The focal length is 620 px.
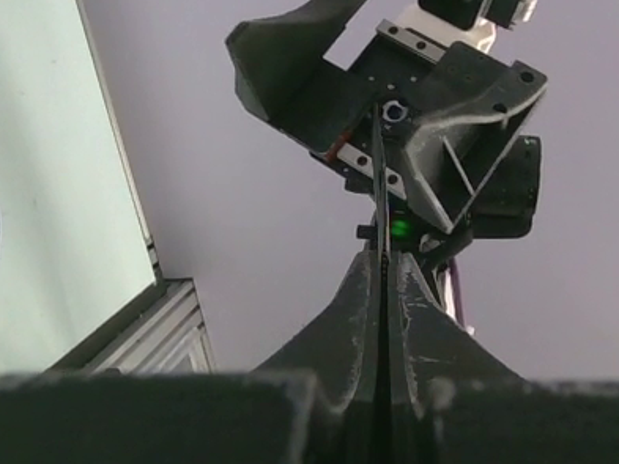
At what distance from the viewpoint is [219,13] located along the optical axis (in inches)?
32.29

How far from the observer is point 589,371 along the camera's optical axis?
87.5cm

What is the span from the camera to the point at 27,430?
36 mm

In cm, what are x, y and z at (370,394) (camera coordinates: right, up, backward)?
(0.7, -1.8, -7.1)

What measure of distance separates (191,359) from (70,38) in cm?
48.8

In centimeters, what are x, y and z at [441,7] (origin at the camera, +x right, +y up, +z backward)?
(7.9, 13.6, -35.5)

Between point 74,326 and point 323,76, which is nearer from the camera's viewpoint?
point 323,76

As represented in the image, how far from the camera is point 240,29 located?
0.898 feet

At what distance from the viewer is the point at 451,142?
0.284 m

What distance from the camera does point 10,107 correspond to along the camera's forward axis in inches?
27.09

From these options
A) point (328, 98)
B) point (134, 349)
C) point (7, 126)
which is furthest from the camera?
point (134, 349)

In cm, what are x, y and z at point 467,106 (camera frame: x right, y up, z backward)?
(7.4, 5.9, -28.0)

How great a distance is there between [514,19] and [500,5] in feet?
0.040

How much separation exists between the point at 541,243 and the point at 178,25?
57.7 cm

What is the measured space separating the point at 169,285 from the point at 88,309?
0.643 ft

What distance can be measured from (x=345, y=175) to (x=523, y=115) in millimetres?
102

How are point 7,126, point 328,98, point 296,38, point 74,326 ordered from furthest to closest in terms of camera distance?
point 74,326
point 7,126
point 328,98
point 296,38

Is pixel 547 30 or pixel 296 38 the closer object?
pixel 296 38

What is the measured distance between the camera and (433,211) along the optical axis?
0.288 meters

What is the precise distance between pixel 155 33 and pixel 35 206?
29.4 centimetres

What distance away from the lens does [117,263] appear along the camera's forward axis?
32.94 inches

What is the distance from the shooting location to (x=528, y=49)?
0.730 m

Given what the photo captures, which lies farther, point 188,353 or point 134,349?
point 188,353
